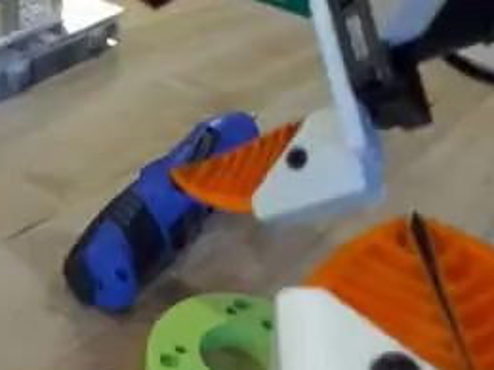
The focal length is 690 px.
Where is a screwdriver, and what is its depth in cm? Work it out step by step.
Pixel: (149, 220)
Edges: (133, 179), (195, 236)
Apparent span = sqrt((195 - 133)^2 + (236 - 179)^2) = 84 px
Physical span ≈ 5.0 cm
Depth = focal length * physical span / apparent span = 690 * 5.0 / 84 = 41.1 cm
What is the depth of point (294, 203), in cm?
30.1
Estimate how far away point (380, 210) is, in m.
0.51
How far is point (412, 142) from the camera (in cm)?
60.7
